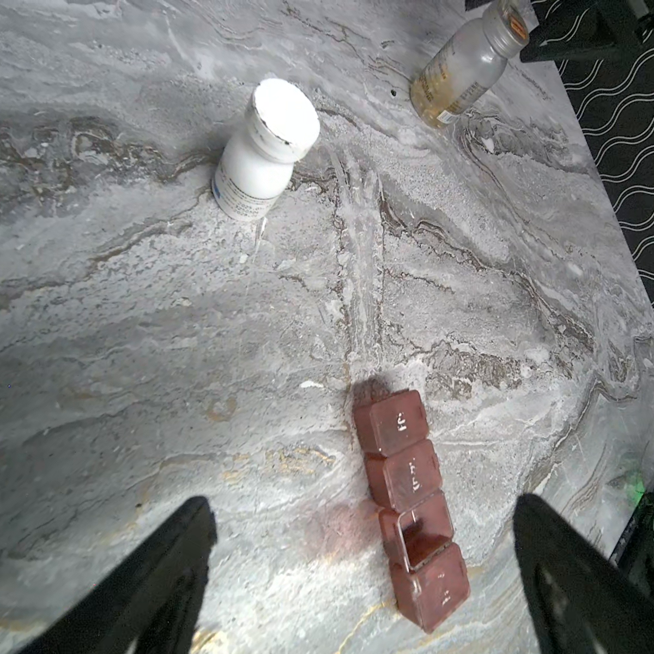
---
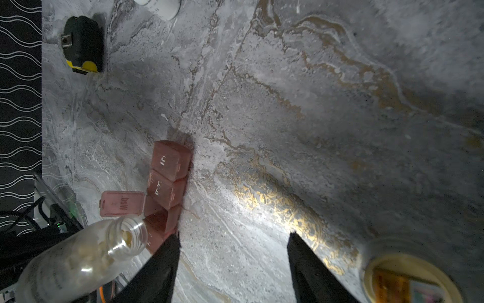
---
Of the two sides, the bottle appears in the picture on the left.
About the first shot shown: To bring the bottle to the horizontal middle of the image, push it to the left.
